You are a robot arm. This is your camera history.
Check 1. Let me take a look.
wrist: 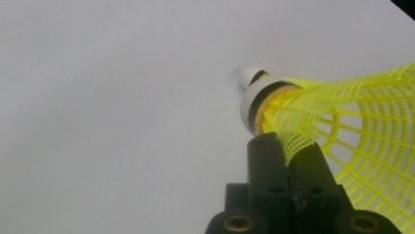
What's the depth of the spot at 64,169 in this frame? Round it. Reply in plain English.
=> Its depth is about 12 in.
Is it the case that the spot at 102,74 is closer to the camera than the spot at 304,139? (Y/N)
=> N
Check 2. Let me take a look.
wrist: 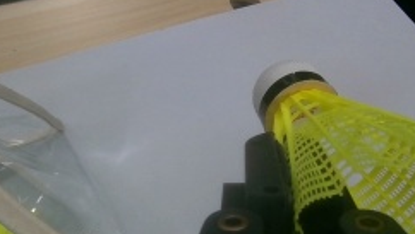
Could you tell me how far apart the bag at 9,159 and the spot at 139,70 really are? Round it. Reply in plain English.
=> It's about 6 in.
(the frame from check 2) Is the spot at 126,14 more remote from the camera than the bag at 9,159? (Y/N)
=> Y
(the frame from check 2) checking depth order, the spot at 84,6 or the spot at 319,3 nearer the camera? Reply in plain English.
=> The spot at 84,6 sits closer.
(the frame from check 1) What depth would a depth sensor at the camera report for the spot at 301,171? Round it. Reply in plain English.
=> Close to 4 in.
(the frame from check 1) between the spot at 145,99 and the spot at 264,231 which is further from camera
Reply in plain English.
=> The spot at 145,99 sits farther back.
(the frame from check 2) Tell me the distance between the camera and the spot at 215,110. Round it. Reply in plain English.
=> Approximately 16 in.
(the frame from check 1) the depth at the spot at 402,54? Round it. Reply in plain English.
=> The depth is 18 in.
